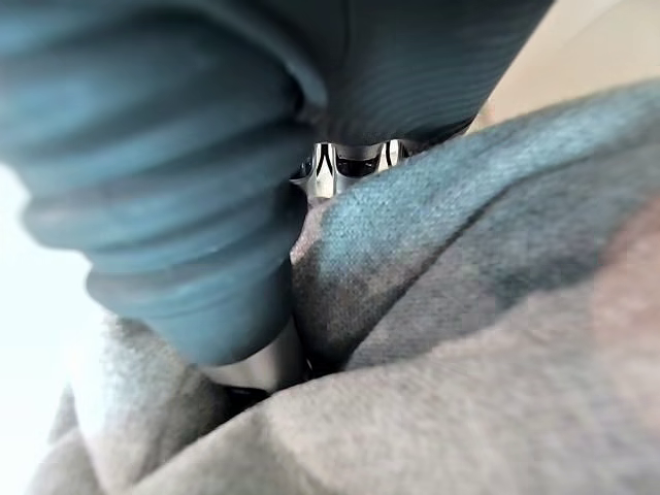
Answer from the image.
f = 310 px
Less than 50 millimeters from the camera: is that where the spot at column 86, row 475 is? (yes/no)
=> no
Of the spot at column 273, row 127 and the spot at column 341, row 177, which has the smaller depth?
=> I'd say the spot at column 273, row 127.
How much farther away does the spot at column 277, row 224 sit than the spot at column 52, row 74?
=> The spot at column 277, row 224 sits 23 millimeters further back.
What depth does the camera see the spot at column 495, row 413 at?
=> Close to 47 millimeters.
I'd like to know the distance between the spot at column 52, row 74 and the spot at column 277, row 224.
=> Around 35 millimeters, point to point.
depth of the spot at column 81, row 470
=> I'd say 63 millimeters.
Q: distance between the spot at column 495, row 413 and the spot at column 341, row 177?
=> The distance is about 107 millimeters.
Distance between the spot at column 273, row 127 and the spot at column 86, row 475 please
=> Best guess: 77 millimeters.
